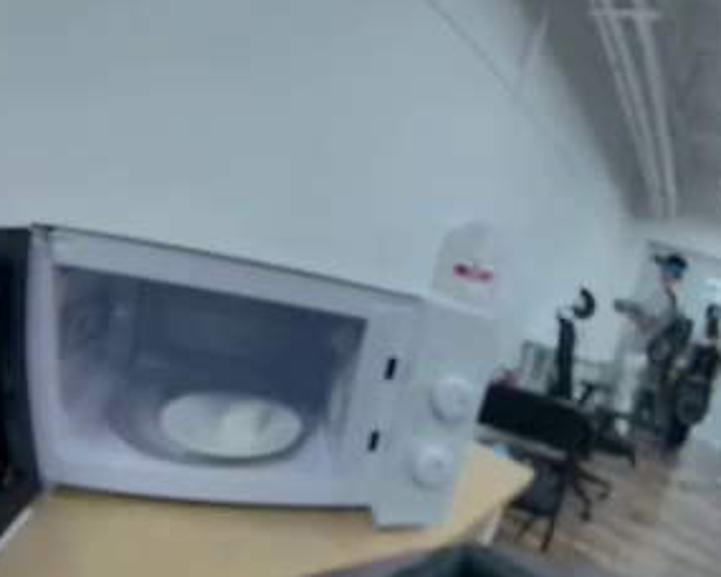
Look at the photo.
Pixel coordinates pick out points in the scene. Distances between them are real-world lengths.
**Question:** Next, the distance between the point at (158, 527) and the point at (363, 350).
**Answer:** 25.0 cm.

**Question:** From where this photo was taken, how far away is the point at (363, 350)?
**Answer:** 35.2 cm.

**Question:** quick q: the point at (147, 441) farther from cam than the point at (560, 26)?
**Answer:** No.

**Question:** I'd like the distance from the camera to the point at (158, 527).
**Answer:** 29.9 cm.

